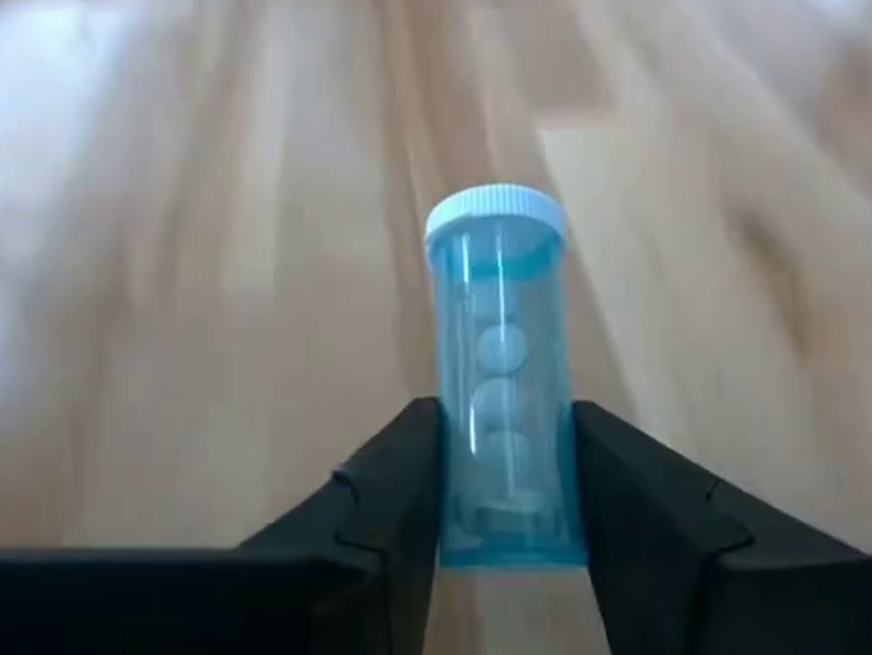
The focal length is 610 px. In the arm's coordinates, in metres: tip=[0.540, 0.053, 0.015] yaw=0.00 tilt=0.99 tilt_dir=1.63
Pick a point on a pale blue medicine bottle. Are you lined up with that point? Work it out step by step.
Pale blue medicine bottle: pixel (501, 357)
Where the gripper would land if it went straight down: (515, 430)
Gap right in the image: about -0.001 m
Gap up in the image: about 0.005 m
Image right, in the arm's axes = (cos(yaw), sin(yaw)) = (cos(0.00), sin(0.00)) = (1.000, 0.000)
Image up, in the arm's axes = (-sin(yaw), cos(yaw)) = (0.000, 1.000)
Move = gap right * image right + gap up * image up = -0.001 * (1.000, 0.000) + 0.005 * (0.000, 1.000) = (-0.001, 0.005) m
New position = tip + move = (0.540, 0.053) + (-0.001, 0.005) = (0.539, 0.058) m
Length of the move = sqrt((-0.001)^2 + 0.005^2) = 0.005 m
Lined up (within 0.02 m)? 0.005 < 0.02, so yes
